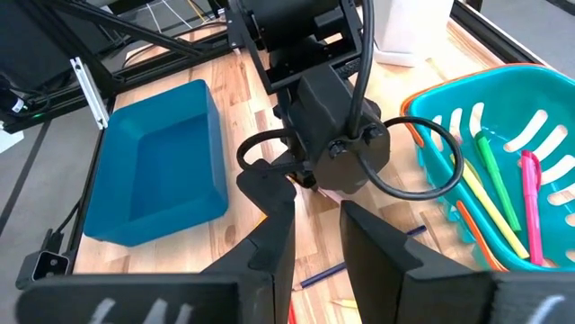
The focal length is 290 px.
Give me the depth of the bright pink pen. In m, please. Answer in JSON.
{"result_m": 0.32}
At which pixel can you see the bright green pen, and how far away, in m? Answer in JSON.
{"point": [490, 166], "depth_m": 0.36}
